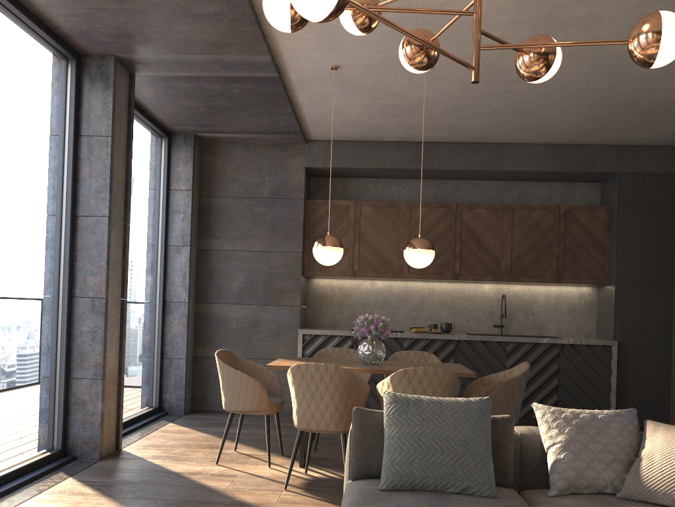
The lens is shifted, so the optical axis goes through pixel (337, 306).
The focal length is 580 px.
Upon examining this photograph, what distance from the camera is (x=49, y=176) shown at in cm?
404

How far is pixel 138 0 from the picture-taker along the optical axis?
11.6 ft

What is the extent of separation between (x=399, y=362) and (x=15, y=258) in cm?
285

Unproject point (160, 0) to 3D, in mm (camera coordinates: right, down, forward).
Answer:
(-1072, -1854, 3525)

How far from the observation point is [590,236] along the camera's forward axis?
21.0 feet

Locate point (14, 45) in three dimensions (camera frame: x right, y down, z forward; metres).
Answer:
(-2.00, -1.62, 3.61)

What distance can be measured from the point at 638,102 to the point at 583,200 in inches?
71.6

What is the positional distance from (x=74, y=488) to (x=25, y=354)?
0.93 meters

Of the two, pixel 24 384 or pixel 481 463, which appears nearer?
pixel 481 463

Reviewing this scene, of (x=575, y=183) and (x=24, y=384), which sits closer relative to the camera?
(x=24, y=384)

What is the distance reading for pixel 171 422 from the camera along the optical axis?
5794 mm

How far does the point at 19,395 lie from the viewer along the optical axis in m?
3.79

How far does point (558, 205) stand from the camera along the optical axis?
21.1ft

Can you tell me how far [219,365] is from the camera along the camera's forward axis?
433cm

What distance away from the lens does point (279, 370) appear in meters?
6.48

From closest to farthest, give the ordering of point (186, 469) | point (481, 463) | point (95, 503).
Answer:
point (481, 463) < point (95, 503) < point (186, 469)

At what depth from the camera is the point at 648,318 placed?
621 cm

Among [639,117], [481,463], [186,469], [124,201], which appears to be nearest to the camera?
[481,463]

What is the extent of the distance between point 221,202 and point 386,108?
2.20m

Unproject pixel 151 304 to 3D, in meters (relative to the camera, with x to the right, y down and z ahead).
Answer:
(-1.91, -0.02, 5.98)

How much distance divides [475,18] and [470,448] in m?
1.77

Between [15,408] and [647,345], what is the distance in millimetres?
5922

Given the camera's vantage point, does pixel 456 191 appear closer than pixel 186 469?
No
